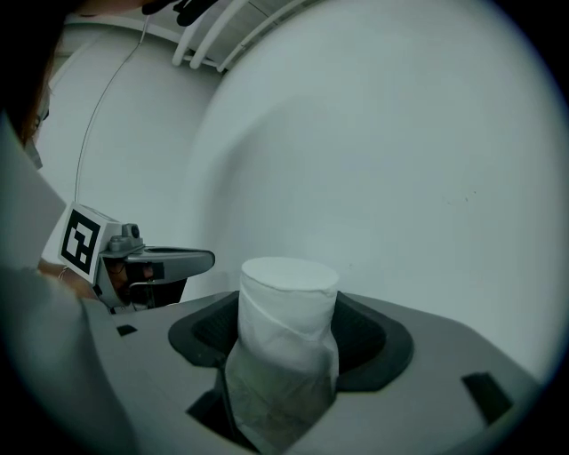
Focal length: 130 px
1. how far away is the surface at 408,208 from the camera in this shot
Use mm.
The surface at 408,208 sits about 69mm away.
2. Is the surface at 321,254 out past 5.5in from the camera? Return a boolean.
false
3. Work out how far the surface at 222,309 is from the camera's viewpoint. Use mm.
Roughly 61mm.
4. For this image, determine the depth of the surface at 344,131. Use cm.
Approximately 10cm.
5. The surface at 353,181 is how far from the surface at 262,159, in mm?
It's about 130mm.
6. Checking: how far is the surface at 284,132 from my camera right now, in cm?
Roughly 15cm from the viewpoint.
